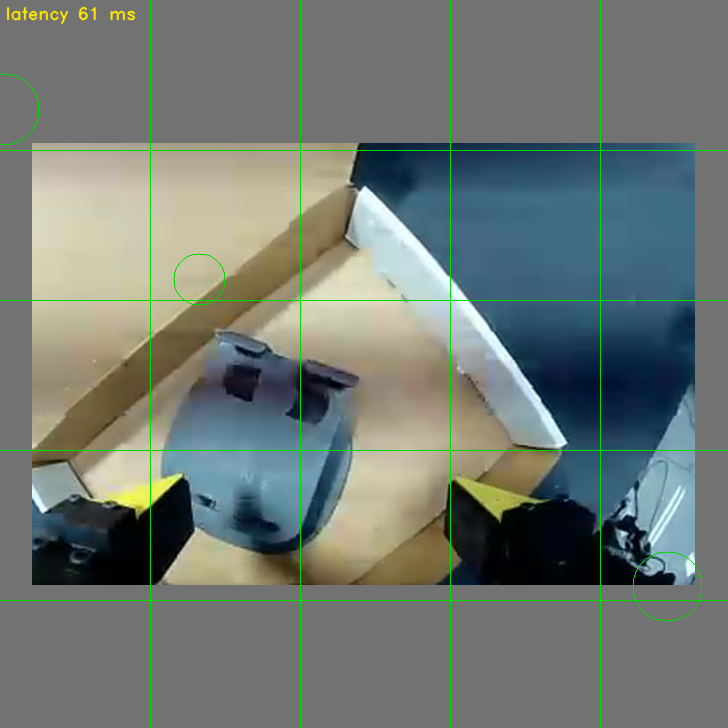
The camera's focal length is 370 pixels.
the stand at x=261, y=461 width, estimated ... 3 inches.
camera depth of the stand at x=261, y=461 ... 5 inches.
